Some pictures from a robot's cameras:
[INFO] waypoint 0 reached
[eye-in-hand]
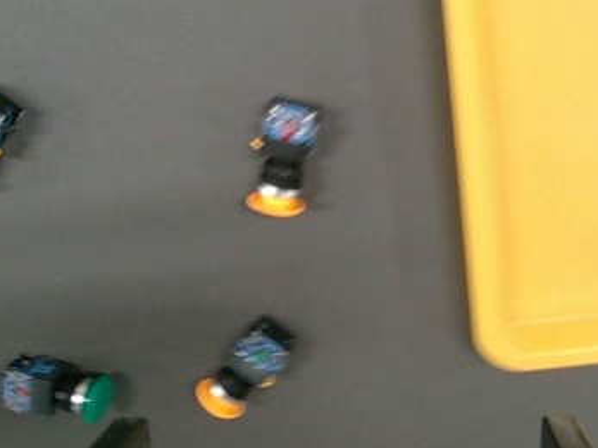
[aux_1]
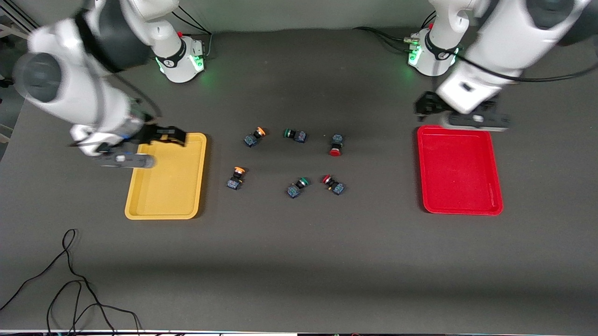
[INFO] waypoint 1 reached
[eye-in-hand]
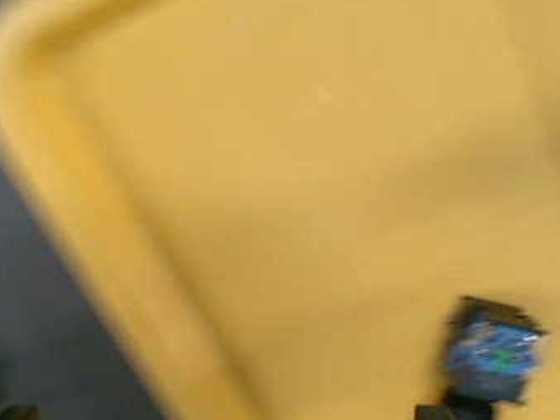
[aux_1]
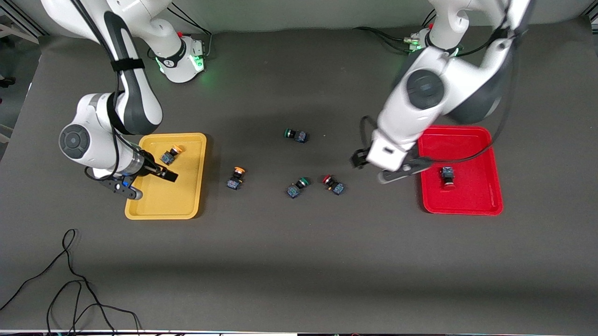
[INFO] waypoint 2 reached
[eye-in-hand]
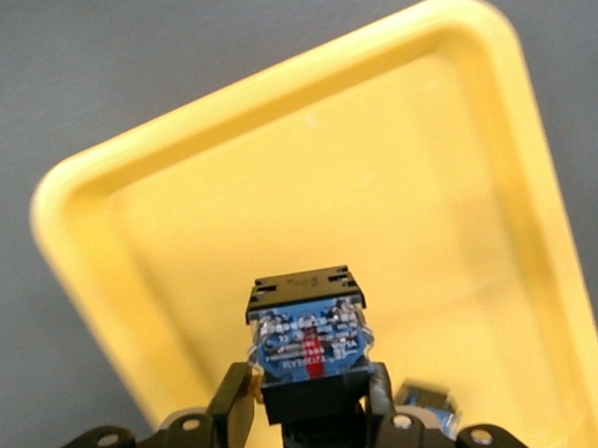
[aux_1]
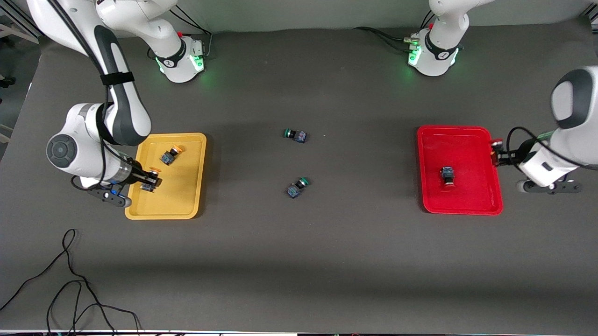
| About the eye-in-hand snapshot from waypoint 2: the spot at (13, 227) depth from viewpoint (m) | 0.276 |
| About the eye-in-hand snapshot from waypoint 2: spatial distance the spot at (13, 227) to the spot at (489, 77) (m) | 0.283 |
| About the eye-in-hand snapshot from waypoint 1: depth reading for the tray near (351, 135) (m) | 0.289 |
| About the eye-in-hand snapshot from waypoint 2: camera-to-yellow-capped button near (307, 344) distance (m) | 0.138 |
